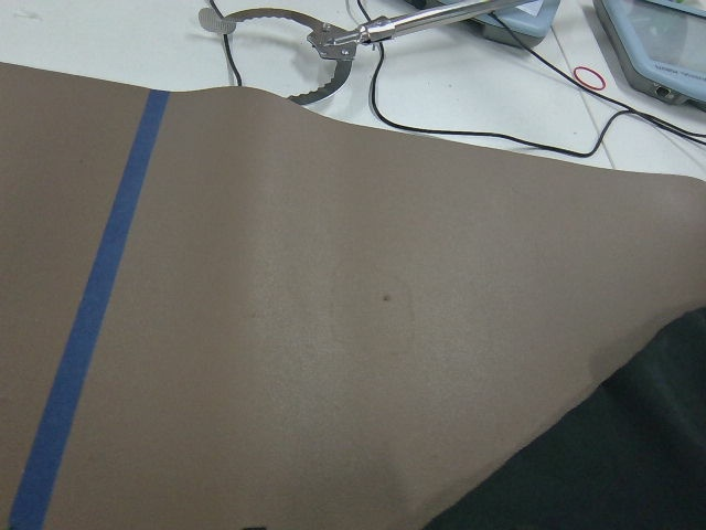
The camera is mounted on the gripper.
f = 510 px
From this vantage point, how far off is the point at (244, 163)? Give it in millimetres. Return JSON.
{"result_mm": 258}
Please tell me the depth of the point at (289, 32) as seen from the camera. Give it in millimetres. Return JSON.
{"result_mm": 517}
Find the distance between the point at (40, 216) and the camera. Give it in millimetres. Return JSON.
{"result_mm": 216}
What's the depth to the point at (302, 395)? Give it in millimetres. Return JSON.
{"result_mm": 199}
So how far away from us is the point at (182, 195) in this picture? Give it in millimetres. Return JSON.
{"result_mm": 239}
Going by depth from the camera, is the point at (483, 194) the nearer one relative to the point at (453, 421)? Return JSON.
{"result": false}
